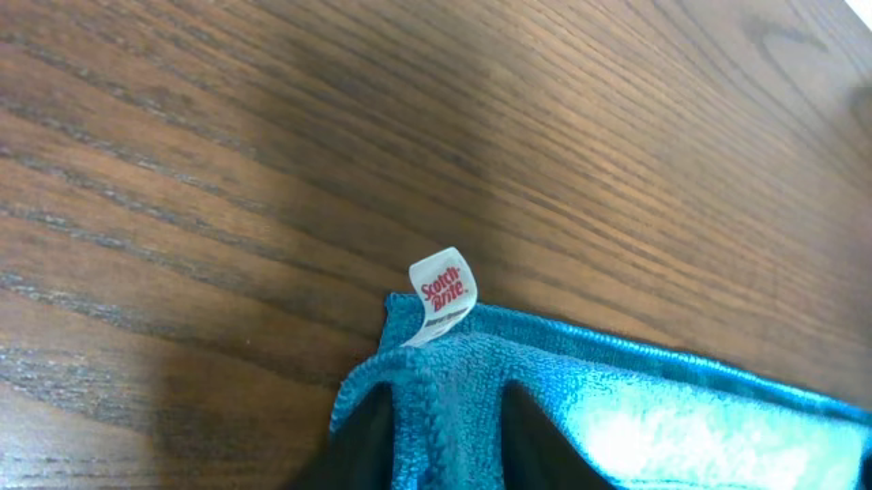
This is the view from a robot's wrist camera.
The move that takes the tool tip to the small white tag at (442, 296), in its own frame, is 2 millimetres to the right, 3 millimetres up and 38 millimetres forward.
